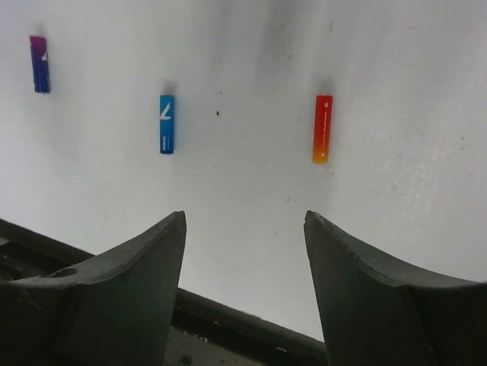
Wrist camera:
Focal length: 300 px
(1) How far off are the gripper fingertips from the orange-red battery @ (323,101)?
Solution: 9.2 cm
